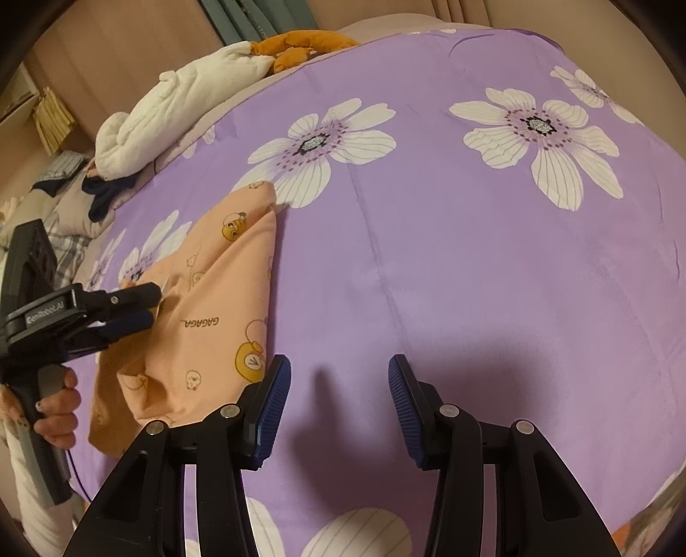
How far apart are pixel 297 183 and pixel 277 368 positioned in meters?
0.222

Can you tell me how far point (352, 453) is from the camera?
0.121 meters

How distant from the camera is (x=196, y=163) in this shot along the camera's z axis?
1.500 ft

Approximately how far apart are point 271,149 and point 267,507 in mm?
418

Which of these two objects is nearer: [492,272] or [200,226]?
[492,272]

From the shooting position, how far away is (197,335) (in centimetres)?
15.5

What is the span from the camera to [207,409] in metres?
0.135

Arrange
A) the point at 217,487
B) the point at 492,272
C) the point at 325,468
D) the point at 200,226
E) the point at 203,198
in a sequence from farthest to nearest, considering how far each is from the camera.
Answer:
the point at 203,198, the point at 200,226, the point at 492,272, the point at 325,468, the point at 217,487

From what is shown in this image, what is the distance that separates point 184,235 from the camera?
30.7 cm

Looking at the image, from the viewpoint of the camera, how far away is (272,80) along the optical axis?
41.5cm

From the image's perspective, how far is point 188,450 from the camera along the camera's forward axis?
0.203ft

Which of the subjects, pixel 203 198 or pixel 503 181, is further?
pixel 203 198

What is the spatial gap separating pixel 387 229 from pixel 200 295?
0.468 feet

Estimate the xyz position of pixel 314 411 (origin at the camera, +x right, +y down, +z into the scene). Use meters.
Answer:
(-0.016, 0.067, 0.140)

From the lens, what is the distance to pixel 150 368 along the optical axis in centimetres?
15.0

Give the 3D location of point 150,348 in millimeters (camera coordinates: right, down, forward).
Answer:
(-138, 39, 152)

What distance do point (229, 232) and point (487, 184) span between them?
0.211 metres

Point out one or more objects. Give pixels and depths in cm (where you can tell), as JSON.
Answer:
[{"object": "white bundled cloth", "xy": [172, 112], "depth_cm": 40.7}, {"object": "orange plush toy", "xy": [296, 47]}]
